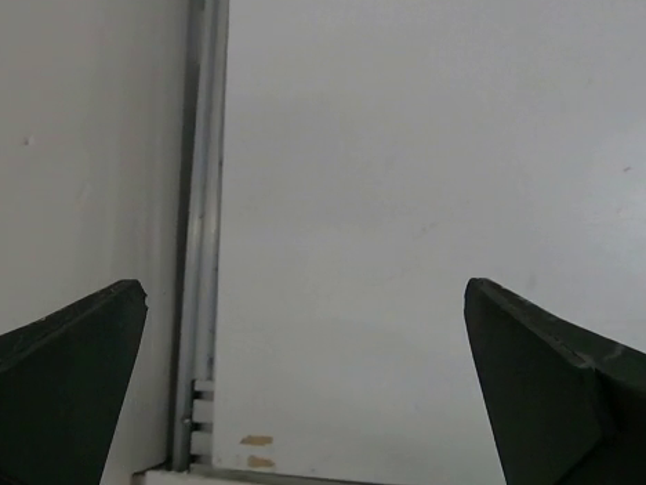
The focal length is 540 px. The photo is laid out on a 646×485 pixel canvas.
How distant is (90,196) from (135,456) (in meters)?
0.255

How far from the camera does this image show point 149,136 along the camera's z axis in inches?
22.15

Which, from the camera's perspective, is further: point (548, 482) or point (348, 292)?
point (348, 292)

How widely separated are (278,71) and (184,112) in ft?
0.478

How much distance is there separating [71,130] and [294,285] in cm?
23.6

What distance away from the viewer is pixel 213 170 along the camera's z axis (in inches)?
21.80

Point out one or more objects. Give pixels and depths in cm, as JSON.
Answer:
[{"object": "metal rail", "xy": [200, 167], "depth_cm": 57.9}]

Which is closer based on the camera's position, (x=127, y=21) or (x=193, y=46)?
(x=127, y=21)

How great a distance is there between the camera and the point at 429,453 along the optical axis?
434mm

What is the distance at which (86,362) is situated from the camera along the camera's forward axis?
4.54 inches

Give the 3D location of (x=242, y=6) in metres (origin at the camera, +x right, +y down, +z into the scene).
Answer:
(-0.084, -0.247, 0.556)

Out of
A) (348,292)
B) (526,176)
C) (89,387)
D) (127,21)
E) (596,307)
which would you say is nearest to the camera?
(89,387)

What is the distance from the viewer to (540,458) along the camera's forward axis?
0.100m

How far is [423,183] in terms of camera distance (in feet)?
1.531

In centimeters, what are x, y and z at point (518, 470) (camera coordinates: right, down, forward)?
(4.0, 4.7, 11.1)

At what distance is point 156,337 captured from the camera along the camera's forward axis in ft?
1.873

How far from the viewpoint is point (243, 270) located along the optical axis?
0.513 metres

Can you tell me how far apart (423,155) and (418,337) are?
0.156 meters
